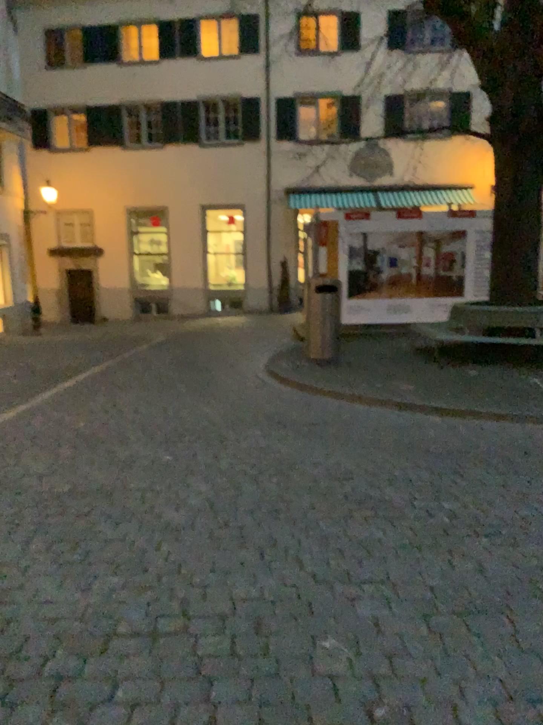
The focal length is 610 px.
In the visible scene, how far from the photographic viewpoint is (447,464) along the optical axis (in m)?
4.28

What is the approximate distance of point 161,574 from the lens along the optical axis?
9.23 feet

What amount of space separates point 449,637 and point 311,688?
2.00 ft

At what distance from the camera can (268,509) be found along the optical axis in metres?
3.56

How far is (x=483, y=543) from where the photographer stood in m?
3.08

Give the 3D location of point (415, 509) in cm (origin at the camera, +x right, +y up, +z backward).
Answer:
(84, -90, -352)

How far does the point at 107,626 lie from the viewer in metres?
2.42

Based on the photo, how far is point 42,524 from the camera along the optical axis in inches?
135

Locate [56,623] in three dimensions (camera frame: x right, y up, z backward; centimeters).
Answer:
(-86, -108, -245)

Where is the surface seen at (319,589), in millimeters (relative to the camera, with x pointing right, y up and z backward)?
(216, -1028, -2662)

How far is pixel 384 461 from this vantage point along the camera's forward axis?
14.4 ft

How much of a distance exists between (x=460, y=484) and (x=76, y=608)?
2467 millimetres

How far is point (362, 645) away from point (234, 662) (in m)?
0.48

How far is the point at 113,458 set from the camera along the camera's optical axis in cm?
452

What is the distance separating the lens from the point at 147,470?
14.0ft

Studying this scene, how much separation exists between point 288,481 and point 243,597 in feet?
4.81
